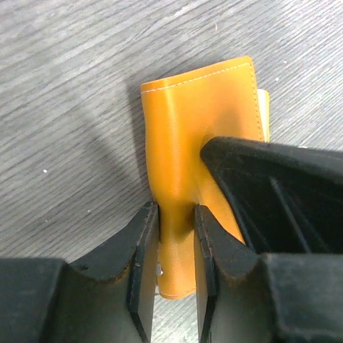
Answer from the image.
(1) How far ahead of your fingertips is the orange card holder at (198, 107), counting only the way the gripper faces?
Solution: About 2.7 centimetres
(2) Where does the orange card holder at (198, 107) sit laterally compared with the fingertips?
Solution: 1.2 centimetres right
